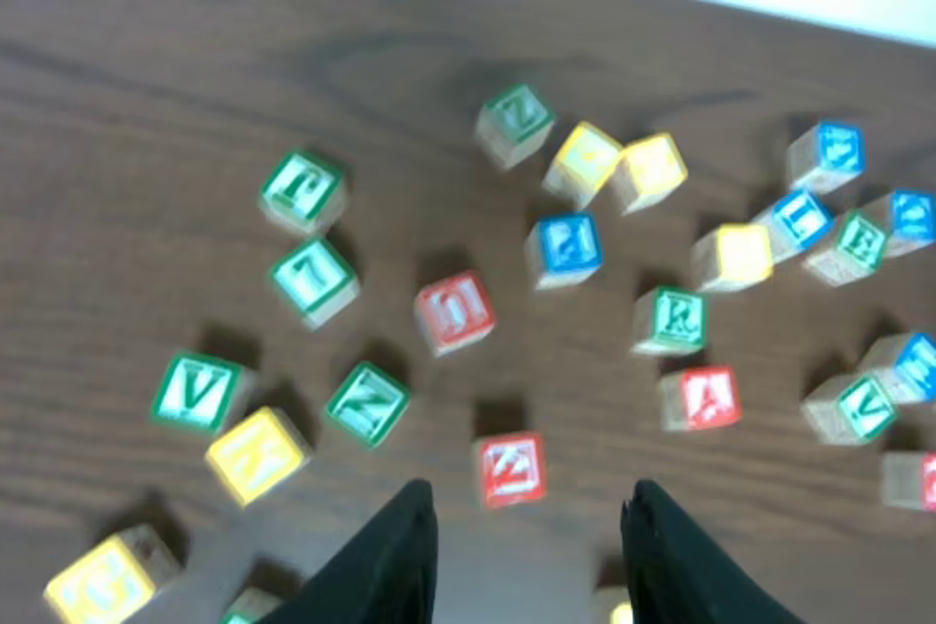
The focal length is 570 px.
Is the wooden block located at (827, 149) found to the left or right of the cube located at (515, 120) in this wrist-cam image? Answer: Right.
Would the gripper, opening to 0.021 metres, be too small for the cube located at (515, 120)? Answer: Yep.
